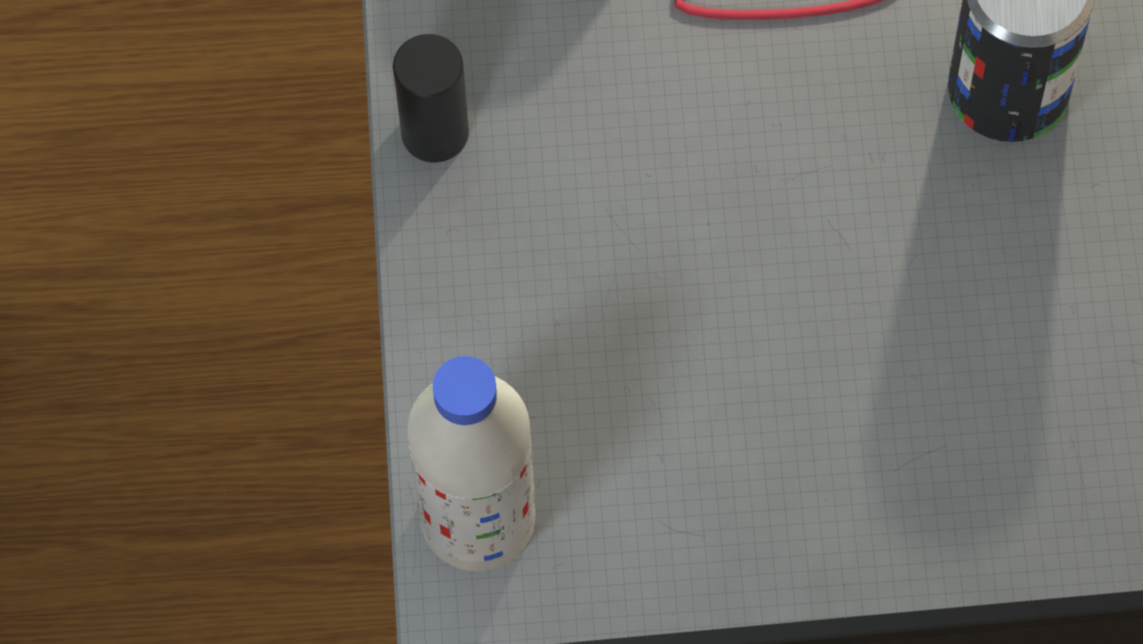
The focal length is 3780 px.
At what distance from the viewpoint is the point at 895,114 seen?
2034 millimetres

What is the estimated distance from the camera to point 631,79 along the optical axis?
2.04 m

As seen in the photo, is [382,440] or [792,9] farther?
[382,440]

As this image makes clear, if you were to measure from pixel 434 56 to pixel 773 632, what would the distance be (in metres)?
0.56

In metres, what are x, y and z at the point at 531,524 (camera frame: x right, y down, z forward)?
(-0.020, 0.103, 1.933)

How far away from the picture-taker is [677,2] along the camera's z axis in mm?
2056

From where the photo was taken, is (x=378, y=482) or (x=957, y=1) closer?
(x=957, y=1)

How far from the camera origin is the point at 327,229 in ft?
9.89

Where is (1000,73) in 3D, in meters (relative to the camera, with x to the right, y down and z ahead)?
(0.222, -0.128, 1.952)

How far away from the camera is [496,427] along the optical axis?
70.98 inches

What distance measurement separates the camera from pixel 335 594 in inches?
114.07

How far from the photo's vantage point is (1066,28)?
1.92 metres

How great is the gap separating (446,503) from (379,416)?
1106 millimetres

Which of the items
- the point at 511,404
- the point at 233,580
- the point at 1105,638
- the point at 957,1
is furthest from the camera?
the point at 233,580

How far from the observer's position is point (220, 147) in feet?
9.98

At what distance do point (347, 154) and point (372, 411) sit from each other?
0.22 metres

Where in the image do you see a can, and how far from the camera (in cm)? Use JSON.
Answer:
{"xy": [1016, 64], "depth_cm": 193.8}

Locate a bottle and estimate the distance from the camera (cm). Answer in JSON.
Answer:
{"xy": [472, 467], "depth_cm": 181.1}

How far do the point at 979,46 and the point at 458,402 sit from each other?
0.36 m
